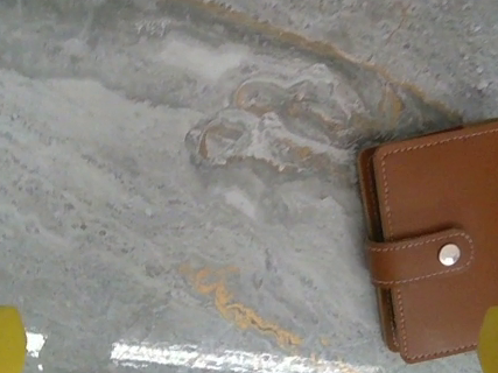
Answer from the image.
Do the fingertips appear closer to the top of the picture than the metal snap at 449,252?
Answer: No.
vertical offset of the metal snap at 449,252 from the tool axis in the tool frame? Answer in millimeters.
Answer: It's 51 mm down in the gripper's frame.
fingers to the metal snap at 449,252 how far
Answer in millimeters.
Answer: About 140 mm from the metal snap at 449,252.
